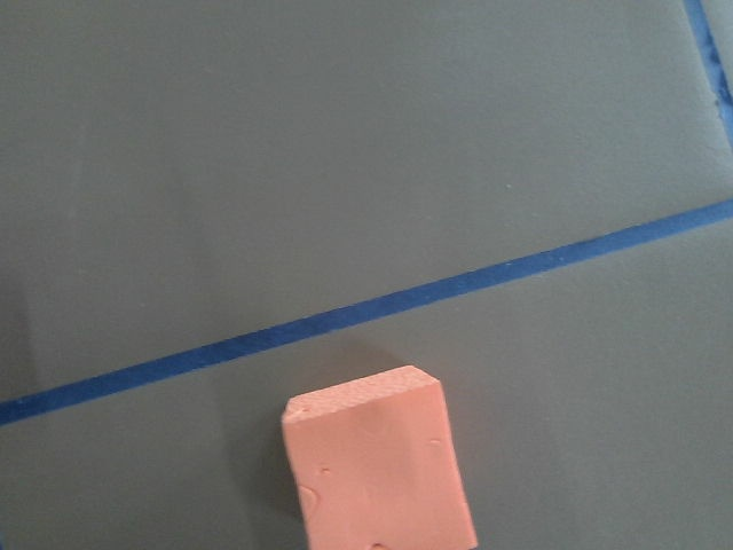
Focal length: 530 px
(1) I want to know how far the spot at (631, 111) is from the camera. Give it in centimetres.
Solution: Roughly 27 cm.
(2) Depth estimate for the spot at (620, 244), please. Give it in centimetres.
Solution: Roughly 26 cm.
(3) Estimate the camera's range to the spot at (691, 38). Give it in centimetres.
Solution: Roughly 27 cm.
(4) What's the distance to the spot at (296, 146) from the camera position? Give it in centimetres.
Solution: Roughly 25 cm.
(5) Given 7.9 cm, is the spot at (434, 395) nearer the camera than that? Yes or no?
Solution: No.
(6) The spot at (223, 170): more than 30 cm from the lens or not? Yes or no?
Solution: No.
